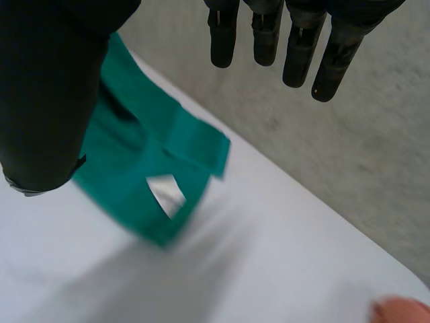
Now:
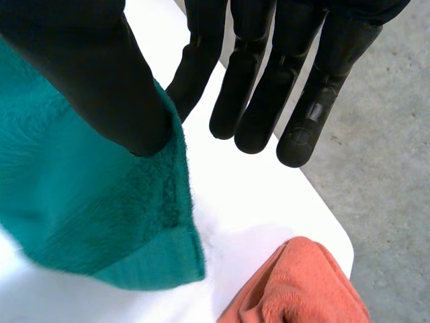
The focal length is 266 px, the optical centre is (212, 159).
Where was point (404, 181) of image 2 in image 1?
out of view
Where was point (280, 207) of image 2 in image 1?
[342, 262]
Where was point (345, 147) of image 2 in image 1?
[378, 175]
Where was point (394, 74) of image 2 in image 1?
[406, 90]
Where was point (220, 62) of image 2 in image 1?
[218, 120]
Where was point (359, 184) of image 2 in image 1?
[408, 211]
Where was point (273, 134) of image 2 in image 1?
[295, 180]
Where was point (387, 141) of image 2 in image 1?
[423, 158]
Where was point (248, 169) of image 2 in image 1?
[292, 226]
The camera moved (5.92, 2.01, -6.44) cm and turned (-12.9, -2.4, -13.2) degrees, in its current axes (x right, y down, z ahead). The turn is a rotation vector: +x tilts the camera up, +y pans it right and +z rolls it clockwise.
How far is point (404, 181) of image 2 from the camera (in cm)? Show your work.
Same point in image 1: out of view, so can't triangulate
Depth by eye ~ 53.4 cm
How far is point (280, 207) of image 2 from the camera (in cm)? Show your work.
Same point in image 1: (342, 262)
Lens distortion: small
Without the rotation = (342, 262) rotated by (12.9, 2.4, 13.2) degrees = (327, 226)
Shift in x = 327 - 280 = 47 px
Pixels from centre = 327 - 212 = 115 px
Depth = (focal length * move right - pixels from centre * move ahead) / shift = (266 * 5.92 - 115 * (-6.44)) / 47 = (1574.72 - (-740.6)) / 47 = 2315.32 / 47 = 49.3 cm
